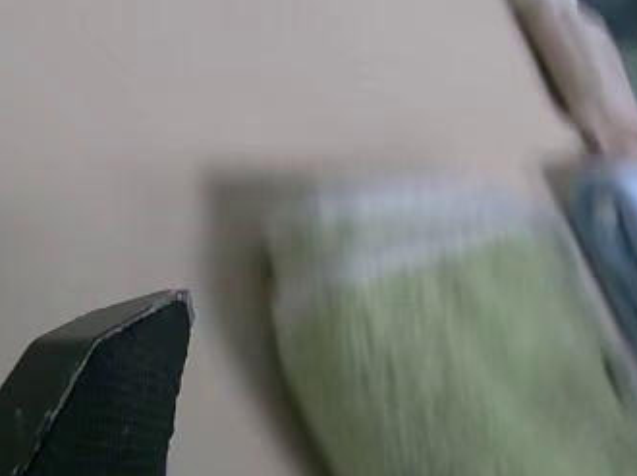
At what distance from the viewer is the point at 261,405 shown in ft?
0.51

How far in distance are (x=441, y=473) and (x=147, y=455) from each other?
0.09 m

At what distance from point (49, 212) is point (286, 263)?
5.3cm

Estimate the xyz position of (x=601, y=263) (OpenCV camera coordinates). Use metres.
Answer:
(0.167, 0.015, 0.434)

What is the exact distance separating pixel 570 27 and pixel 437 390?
1.596 ft

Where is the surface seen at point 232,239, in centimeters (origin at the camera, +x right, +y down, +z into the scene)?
(-1.9, 0.1, 17.5)

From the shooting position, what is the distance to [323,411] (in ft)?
0.53

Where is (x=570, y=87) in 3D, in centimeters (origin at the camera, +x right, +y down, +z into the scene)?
(19.0, -11.3, 55.6)

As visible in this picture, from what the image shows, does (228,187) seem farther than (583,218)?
No

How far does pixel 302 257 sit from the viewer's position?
0.555 ft

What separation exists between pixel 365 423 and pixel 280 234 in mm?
47

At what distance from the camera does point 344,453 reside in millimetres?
160

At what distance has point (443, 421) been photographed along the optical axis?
0.540ft

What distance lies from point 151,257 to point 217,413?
0.109 ft

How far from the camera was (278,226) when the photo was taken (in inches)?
6.95

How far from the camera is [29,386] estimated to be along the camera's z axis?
71 millimetres

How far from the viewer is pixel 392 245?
183 millimetres

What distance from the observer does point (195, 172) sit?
0.580 feet
